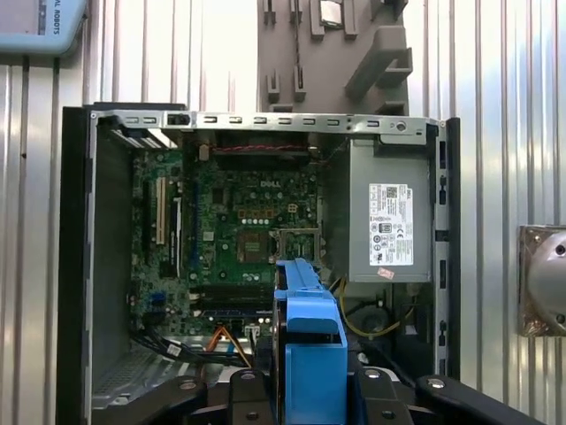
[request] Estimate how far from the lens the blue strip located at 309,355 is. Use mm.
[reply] 121 mm.
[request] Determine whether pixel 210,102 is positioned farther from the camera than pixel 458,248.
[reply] Yes.
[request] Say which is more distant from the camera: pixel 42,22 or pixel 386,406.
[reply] Pixel 42,22.
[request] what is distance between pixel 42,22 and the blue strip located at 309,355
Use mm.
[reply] 538 mm.
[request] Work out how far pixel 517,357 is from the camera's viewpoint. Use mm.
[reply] 504 mm.
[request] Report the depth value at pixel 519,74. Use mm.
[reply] 514 mm.
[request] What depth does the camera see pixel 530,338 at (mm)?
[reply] 507 mm.
